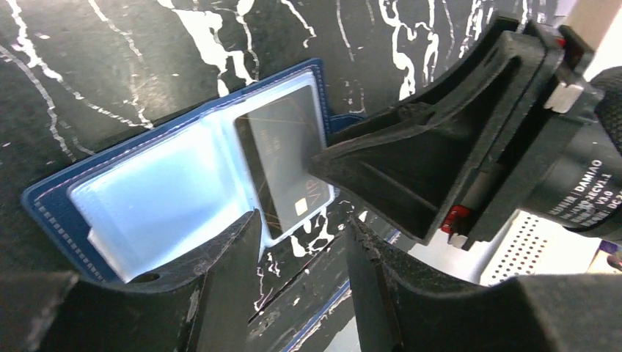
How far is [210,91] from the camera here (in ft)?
0.511

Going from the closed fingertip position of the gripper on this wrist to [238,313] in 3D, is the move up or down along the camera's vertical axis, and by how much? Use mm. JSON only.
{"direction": "down", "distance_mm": 24}

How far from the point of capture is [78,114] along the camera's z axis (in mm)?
123

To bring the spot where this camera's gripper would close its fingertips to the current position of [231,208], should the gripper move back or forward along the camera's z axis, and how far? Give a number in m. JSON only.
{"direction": "forward", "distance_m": 0.032}

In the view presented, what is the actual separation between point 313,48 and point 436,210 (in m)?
0.116

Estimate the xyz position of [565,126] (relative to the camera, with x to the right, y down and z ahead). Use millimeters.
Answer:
(89, -18, 107)

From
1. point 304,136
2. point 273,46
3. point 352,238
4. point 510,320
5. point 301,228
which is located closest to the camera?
point 510,320

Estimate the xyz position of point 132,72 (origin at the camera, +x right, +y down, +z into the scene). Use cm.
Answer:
(-7.2, -4.4, 13.1)

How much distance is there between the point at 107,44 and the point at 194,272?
10.1cm

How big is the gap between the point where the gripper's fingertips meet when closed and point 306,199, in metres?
0.064

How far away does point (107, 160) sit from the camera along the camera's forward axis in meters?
0.132

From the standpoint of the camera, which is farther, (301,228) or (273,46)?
(301,228)

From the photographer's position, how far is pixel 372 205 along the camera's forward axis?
0.177 m

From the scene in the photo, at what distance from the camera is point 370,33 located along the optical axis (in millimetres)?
217

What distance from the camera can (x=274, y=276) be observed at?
0.771 ft

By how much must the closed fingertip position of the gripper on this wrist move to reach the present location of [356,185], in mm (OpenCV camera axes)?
(31, -14, 30)

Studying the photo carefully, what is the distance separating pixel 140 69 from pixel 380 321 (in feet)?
0.431

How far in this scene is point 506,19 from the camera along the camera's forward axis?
143 millimetres

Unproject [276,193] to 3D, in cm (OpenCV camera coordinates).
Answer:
(-1.8, 0.9, 19.3)

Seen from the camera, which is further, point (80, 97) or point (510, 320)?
point (80, 97)

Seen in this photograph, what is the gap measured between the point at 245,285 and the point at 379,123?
0.128 metres

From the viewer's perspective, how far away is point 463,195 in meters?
0.144

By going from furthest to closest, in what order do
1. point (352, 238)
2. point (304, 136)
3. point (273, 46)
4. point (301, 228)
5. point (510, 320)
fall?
point (301, 228) → point (304, 136) → point (273, 46) → point (352, 238) → point (510, 320)

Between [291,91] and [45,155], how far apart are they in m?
0.116

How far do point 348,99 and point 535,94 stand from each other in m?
0.130

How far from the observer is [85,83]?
0.121 m

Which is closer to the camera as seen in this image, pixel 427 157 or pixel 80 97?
pixel 80 97
